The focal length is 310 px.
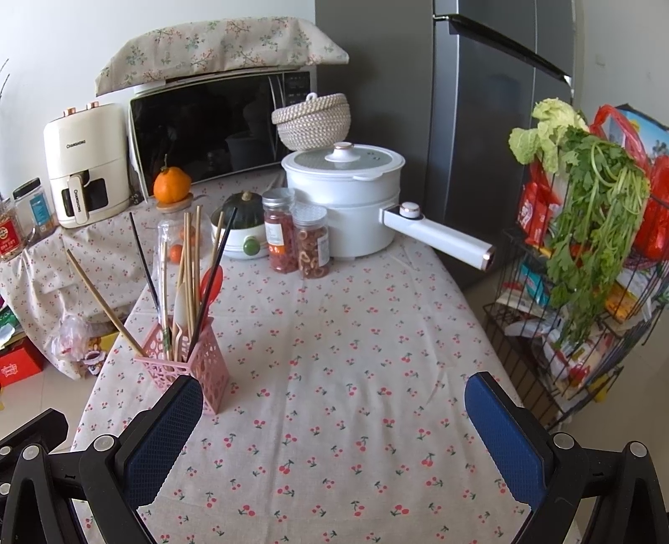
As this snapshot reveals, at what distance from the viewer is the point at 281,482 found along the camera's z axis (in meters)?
0.28

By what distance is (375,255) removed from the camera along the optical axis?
62.9 cm

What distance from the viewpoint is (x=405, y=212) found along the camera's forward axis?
1.713ft

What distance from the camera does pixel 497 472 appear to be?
0.26m

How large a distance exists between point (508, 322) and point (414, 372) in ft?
1.04

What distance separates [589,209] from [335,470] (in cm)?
39.0

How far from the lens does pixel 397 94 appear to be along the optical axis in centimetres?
69.5

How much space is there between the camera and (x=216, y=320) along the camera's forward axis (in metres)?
0.48

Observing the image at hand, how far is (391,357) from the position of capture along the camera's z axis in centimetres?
42.0

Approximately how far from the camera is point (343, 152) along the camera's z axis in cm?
56.1

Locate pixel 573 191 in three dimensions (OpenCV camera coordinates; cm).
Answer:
(26.8, -10.3, 26.7)

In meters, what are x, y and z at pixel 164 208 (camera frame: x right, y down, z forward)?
(-0.351, -0.149, 0.556)

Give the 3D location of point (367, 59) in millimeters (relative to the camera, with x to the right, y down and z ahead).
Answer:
(88, -631, 721)

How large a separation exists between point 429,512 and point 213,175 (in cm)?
78.6

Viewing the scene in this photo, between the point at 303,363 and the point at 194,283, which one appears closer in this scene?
the point at 194,283

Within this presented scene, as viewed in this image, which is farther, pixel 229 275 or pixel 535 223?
pixel 229 275

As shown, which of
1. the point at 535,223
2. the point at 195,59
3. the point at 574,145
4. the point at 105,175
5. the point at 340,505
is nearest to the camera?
the point at 340,505

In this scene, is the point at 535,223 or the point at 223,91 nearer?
the point at 535,223

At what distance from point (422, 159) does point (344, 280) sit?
39.6 cm

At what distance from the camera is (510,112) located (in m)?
0.69

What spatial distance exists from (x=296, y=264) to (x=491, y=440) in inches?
21.16

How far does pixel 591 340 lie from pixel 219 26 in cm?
94.1

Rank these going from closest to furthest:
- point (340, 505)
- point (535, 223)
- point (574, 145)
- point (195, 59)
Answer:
1. point (340, 505)
2. point (574, 145)
3. point (535, 223)
4. point (195, 59)
